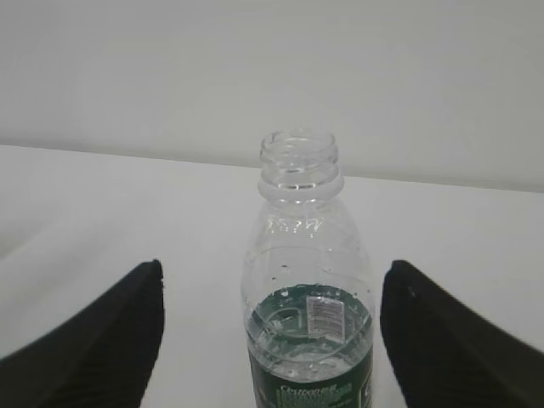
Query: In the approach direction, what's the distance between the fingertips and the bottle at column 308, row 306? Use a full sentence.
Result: Looking down the gripper's axis, the fingertips are behind the bottle at column 308, row 306 by 0.047m.
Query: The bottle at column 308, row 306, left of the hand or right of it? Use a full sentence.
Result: In the photo, the bottle at column 308, row 306 is found to the right of the gripper.
